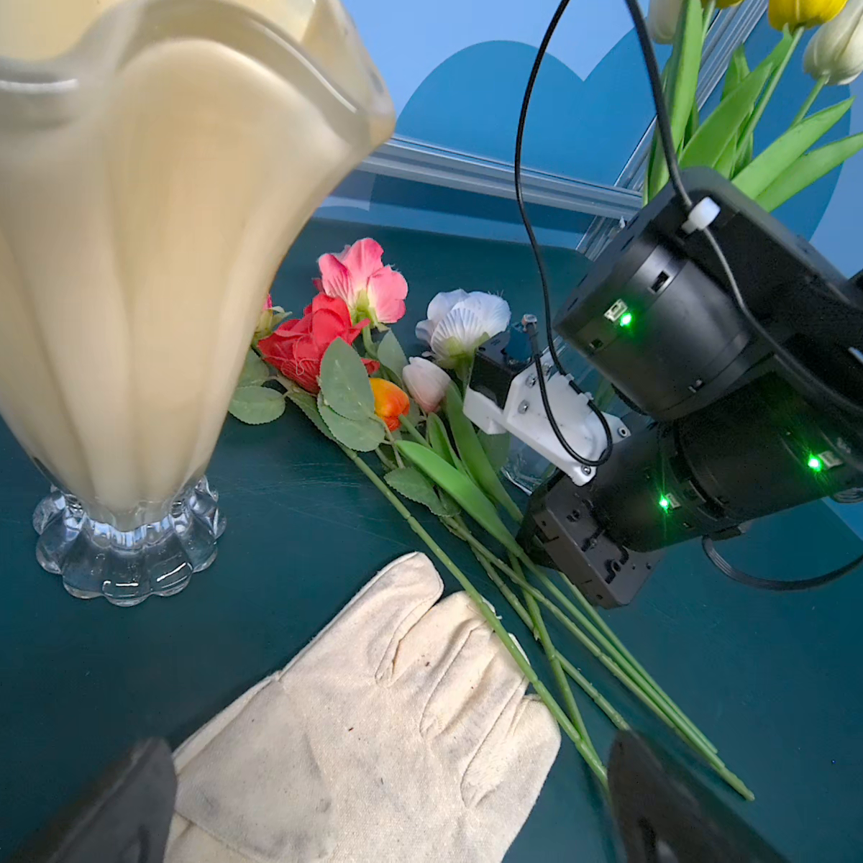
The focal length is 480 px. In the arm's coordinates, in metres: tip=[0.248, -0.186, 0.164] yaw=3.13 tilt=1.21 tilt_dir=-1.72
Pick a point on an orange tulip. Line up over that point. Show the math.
Orange tulip: at (390, 400)
Spot straight below the gripper: (275, 827)
Gap right in the picture ≈ 0.038 m
Gap up in the picture ≈ 0.229 m
Picture right, in the arm's axes = (cos(yaw), sin(yaw)) = (cos(3.13), sin(3.13)) = (-1.000, 0.012)
Picture up, in the arm's axes = (-sin(yaw), cos(yaw)) = (-0.012, -1.000)
Move = gap right * picture right + gap up * picture up = 0.038 * (-1.000, 0.012) + 0.229 * (-0.012, -1.000) = (-0.041, -0.229) m
Goal = tip + move = (0.248, -0.186) + (-0.041, -0.229) = (0.207, -0.415) m
Length of the move = sqrt((-0.041)^2 + (-0.229)^2) = 0.233 m
Lined up to begin with (within 0.02 m)? 0.233 >= 0.02, so no
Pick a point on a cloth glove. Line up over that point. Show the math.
Cloth glove: at (385, 753)
Spot straight below the gripper: (275, 827)
Gap right in the picture ≈ 0.049 m
Gap up in the picture ≈ 0.030 m
Picture right, in the arm's axes = (cos(yaw), sin(yaw)) = (cos(3.13), sin(3.13)) = (-1.000, 0.012)
Picture up, in the arm's axes = (-sin(yaw), cos(yaw)) = (-0.012, -1.000)
Move = gap right * picture right + gap up * picture up = 0.049 * (-1.000, 0.012) + 0.030 * (-0.012, -1.000) = (-0.049, -0.029) m
Goal = tip + move = (0.248, -0.186) + (-0.049, -0.029) = (0.199, -0.215) m
Length of the move = sqrt((-0.049)^2 + (-0.029)^2) = 0.057 m
Lined up to begin with (within 0.02 m)? 0.057 >= 0.02, so no
